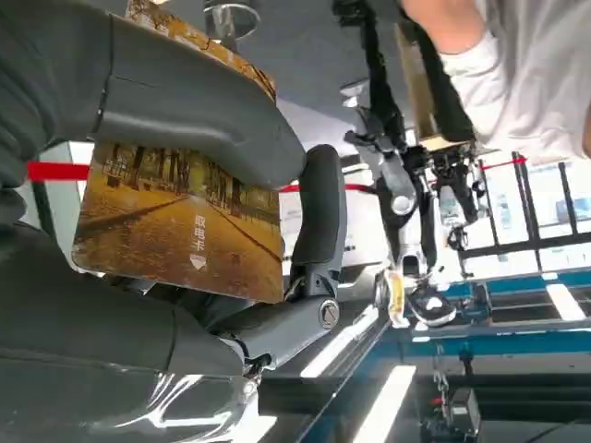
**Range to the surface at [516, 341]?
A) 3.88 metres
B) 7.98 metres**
A) 3.88 metres

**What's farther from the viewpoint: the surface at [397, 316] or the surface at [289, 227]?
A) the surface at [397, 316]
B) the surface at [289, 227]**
B) the surface at [289, 227]

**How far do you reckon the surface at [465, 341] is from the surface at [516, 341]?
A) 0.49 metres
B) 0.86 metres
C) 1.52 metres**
A) 0.49 metres

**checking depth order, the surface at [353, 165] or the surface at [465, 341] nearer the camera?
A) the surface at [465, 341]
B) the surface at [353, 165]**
A) the surface at [465, 341]

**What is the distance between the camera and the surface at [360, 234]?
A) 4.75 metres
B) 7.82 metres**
B) 7.82 metres

